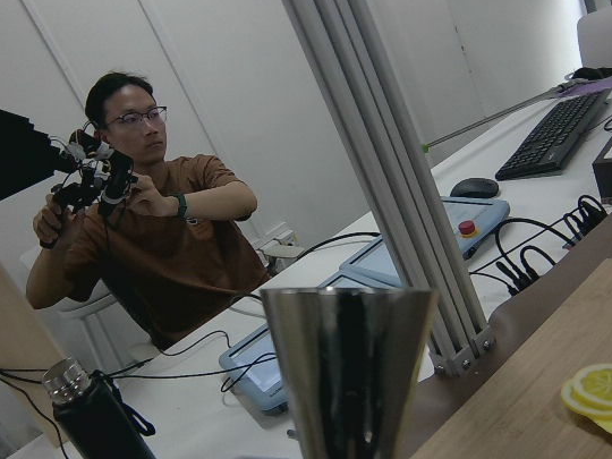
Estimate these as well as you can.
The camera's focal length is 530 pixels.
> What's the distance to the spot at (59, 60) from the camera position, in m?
2.062 metres
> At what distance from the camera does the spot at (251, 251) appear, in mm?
1560 millimetres
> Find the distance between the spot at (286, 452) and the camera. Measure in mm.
699 millimetres
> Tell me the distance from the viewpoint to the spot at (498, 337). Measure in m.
0.557 metres
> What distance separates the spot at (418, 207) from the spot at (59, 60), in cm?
201.1 centimetres
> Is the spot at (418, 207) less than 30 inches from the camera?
Yes
